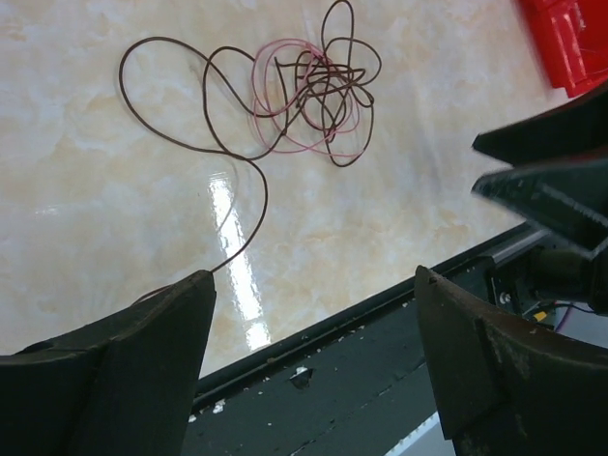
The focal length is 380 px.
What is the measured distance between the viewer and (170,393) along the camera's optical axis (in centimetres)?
10.2

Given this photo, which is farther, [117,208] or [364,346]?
[364,346]

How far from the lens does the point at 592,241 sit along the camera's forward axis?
218 mm

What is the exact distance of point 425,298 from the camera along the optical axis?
128 mm

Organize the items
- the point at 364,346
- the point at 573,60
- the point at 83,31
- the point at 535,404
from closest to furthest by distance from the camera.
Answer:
the point at 535,404 → the point at 83,31 → the point at 364,346 → the point at 573,60

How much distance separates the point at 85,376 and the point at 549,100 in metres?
0.62

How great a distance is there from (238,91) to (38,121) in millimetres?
120

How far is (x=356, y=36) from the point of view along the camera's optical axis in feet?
1.06

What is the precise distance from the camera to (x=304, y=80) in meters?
0.29

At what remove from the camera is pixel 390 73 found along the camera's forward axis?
34.4 centimetres

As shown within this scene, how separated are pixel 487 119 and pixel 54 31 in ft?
1.35

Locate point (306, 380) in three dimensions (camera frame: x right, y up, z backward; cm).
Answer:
(0.2, -11.6, -28.6)

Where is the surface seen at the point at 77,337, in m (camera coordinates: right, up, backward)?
(-0.049, -0.024, -0.082)

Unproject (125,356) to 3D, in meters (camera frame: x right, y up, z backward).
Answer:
(-0.037, -0.027, -0.079)

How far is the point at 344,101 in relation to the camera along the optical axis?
31.3 centimetres

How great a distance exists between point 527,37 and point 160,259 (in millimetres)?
525

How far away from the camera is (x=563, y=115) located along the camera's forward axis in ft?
0.86

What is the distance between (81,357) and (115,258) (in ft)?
0.56

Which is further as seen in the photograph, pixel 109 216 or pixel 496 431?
pixel 109 216

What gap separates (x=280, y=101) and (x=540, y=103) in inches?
15.99

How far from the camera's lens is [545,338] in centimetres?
7.8

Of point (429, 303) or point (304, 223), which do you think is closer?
point (429, 303)

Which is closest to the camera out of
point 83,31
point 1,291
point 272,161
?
point 1,291
